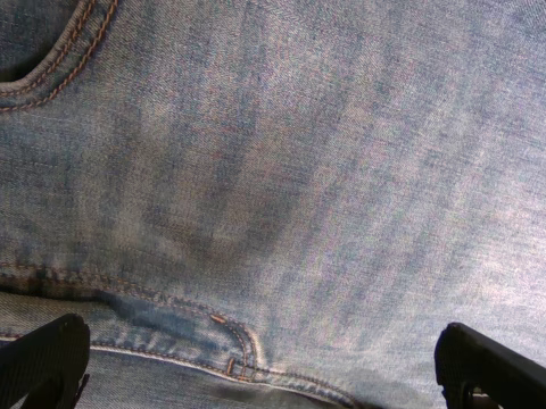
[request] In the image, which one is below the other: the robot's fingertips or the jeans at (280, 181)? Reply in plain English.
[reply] In the image, the robot's fingertips are below the jeans at (280, 181).
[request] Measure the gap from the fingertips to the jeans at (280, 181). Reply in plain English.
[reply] Estimated at 8.1 centimetres.
